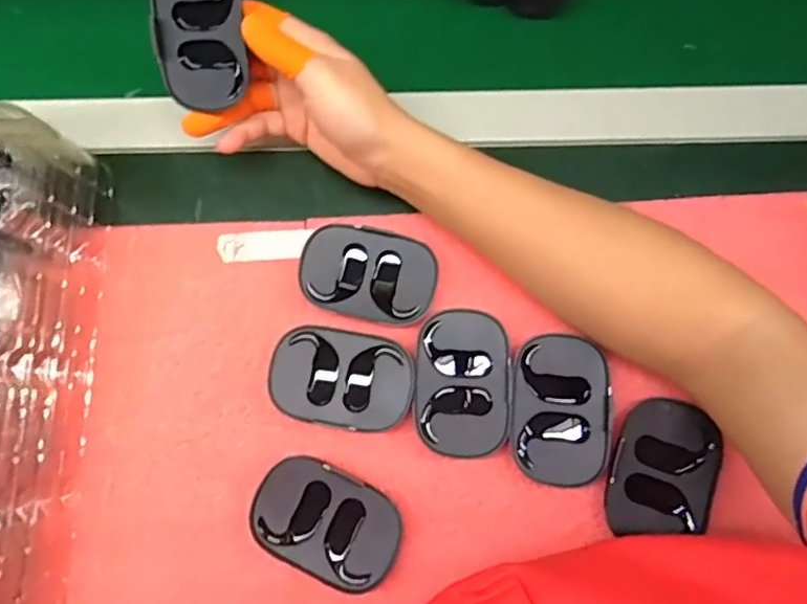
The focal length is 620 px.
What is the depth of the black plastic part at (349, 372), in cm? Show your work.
Opposite edges: (269, 366), (412, 393)
True size: about 9.2 cm
Size in pixels = sqrt((412 - 269)^2 + (393 - 366)^2) = 146 px
Depth = focal length * true size / size in pixels = 620 * 9.2 / 146 = 39.1 cm
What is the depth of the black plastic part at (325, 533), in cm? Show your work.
Opposite edges: (259, 487), (396, 559)
True size: about 9.3 cm
Size in pixels = sqrt((396 - 259)^2 + (559 - 487)^2) = 155 px
Depth = focal length * true size / size in pixels = 620 * 9.3 / 155 = 37.2 cm
